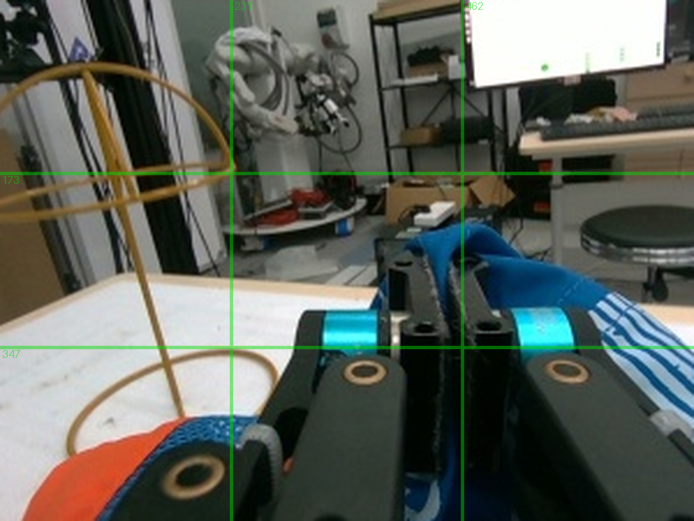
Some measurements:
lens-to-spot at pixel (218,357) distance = 48 centimetres
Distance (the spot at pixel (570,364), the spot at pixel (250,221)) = 306 centimetres
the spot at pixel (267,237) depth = 311 centimetres
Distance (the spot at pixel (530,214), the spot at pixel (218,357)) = 264 centimetres
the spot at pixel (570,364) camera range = 7 centimetres
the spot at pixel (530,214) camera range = 281 centimetres
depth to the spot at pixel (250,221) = 306 centimetres
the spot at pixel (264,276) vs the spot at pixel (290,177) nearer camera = the spot at pixel (264,276)
